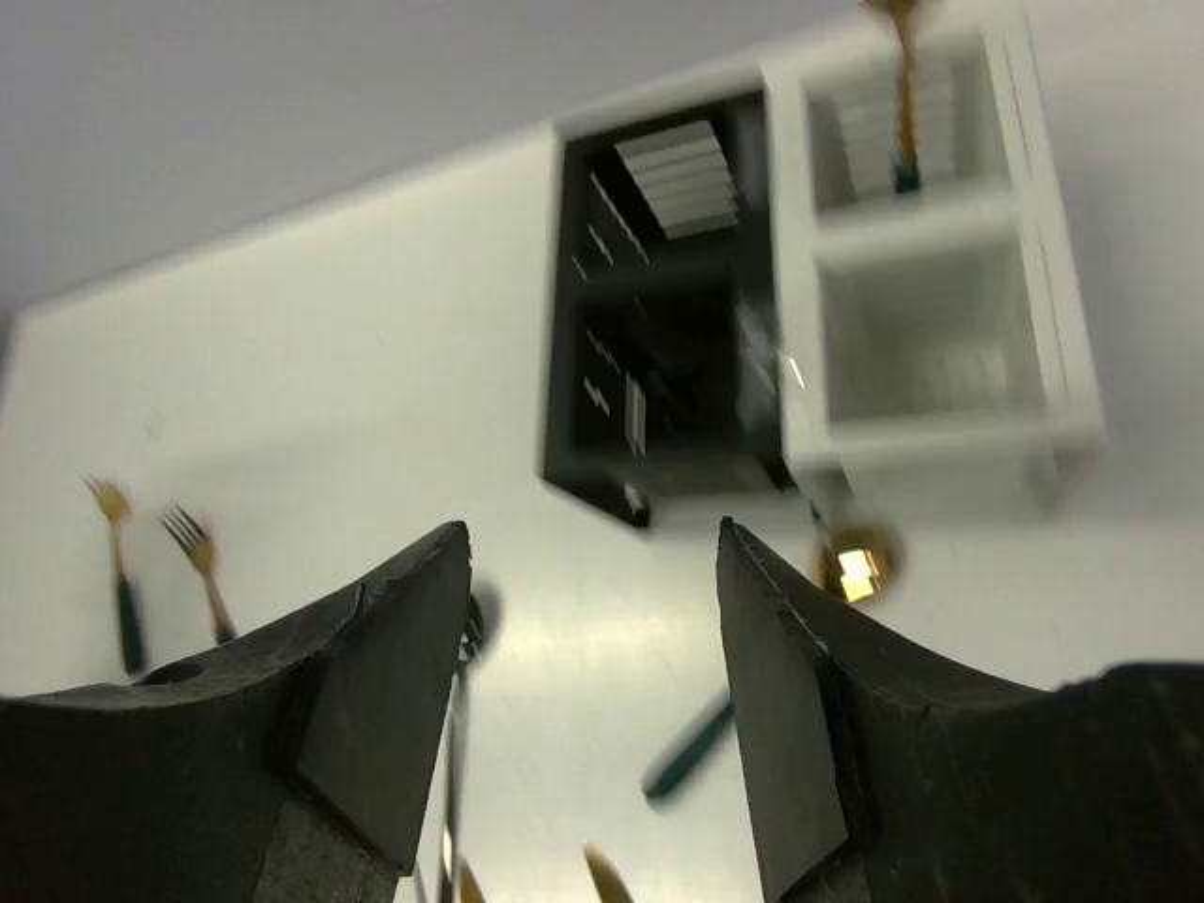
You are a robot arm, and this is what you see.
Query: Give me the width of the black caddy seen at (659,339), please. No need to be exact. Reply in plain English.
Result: About 0.11 metres across.
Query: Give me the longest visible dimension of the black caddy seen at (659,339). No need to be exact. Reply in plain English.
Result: I'd guess 0.19 metres.
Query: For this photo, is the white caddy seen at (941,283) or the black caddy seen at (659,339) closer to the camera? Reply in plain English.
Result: The white caddy is closer to the camera.
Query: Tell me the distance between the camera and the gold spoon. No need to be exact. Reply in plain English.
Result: It's 0.32 metres away.
